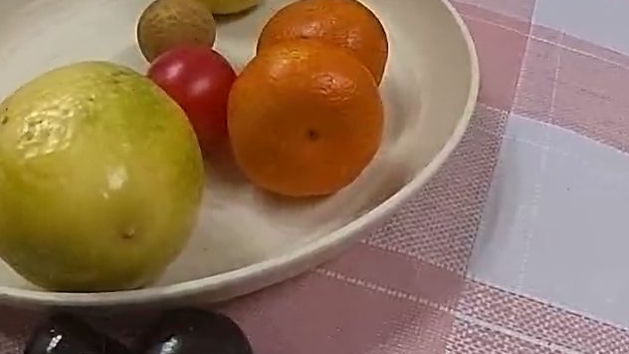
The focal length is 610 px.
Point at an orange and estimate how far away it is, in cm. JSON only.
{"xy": [307, 106], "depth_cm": 14.7}
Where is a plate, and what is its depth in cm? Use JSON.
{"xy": [69, 7], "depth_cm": 22.2}
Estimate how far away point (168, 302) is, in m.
0.128
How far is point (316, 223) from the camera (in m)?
0.167
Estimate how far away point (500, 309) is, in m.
0.159
